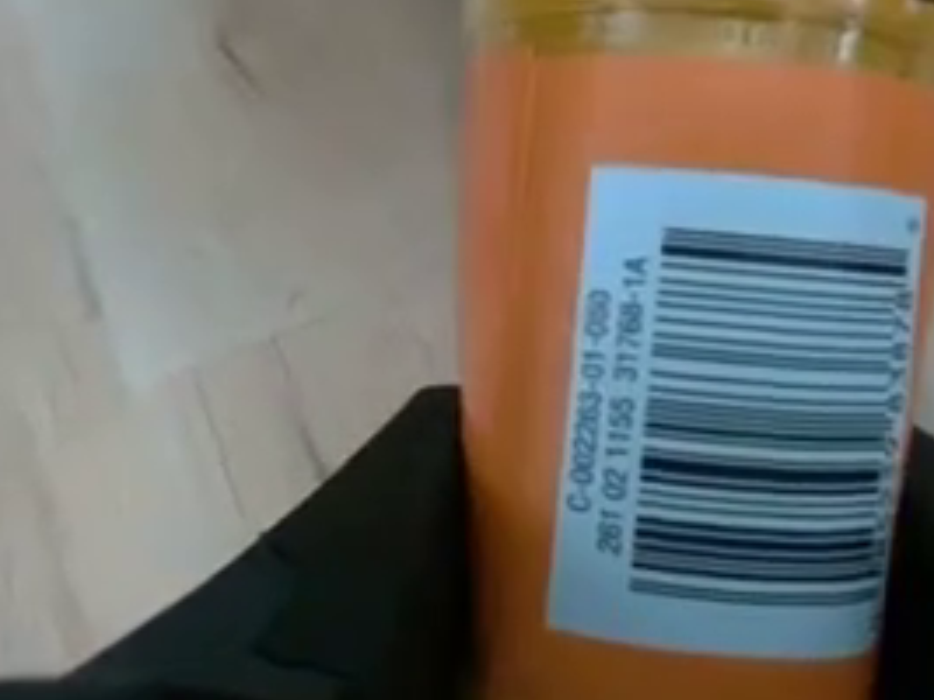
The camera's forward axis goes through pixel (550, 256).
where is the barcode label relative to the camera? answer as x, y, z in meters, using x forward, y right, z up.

(0.076, 0.013, -0.001)

